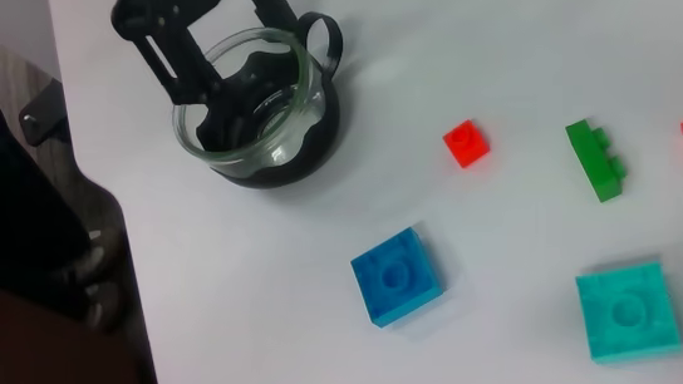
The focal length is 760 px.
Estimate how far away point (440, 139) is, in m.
0.36
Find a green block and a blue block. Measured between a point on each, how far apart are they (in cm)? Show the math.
Green block: at (607, 173), depth ≈ 30.8 cm
Blue block: at (625, 305), depth ≈ 28.3 cm
Offset across the image ≈ 4.7 cm
Depth offset = 30.8 - 28.3 = 2.5 cm
Distance = sqrt(offset across the image^2 + depth offset^2) = sqrt(4.7^2 + 2.5^2) = 5.3 cm
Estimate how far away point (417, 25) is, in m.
0.41
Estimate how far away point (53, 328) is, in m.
1.15
